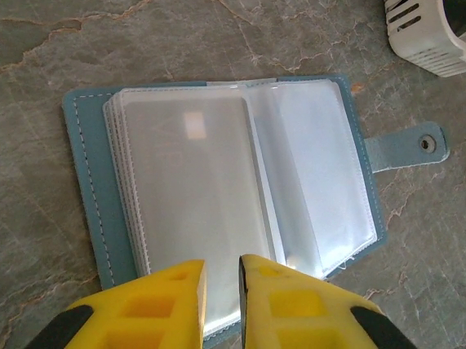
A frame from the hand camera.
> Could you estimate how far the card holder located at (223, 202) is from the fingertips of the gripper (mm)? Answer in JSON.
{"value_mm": 36}
